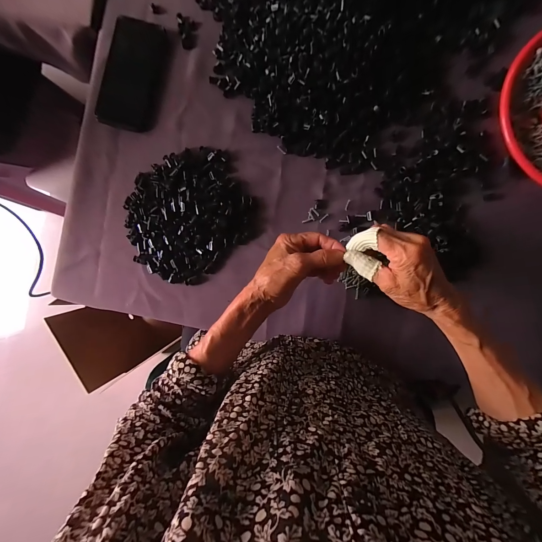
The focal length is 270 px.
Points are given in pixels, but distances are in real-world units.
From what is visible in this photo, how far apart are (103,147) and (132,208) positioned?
0.108 metres

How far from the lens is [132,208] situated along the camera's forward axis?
0.407 meters

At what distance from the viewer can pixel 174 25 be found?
40.6cm

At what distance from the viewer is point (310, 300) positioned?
15.60 inches

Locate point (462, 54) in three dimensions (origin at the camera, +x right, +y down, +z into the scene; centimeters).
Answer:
(27.0, -30.6, 37.6)

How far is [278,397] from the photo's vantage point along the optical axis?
10.33 inches

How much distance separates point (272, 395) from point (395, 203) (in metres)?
0.306

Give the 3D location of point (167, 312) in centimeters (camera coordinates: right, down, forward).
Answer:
(-15.9, 6.4, 41.1)

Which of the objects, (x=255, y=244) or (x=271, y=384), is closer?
(x=271, y=384)

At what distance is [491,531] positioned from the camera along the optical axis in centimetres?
17.5

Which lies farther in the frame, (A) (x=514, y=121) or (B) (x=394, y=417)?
(A) (x=514, y=121)

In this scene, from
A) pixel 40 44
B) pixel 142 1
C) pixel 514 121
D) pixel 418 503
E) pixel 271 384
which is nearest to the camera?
pixel 418 503

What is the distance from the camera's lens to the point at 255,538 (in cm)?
15.0

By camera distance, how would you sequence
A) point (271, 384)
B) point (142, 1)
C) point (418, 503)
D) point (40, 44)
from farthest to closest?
point (40, 44), point (142, 1), point (271, 384), point (418, 503)

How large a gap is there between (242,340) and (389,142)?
341 millimetres

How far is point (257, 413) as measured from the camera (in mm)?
232

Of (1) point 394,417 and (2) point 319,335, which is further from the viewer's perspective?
(2) point 319,335

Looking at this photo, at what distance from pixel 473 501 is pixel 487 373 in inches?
5.02

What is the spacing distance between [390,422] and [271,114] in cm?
41.2

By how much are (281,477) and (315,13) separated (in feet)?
1.676

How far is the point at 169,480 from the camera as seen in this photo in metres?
0.207

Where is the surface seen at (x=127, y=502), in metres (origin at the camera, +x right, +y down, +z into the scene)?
(-0.094, 0.152, 0.176)

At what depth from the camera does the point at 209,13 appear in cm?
40.3
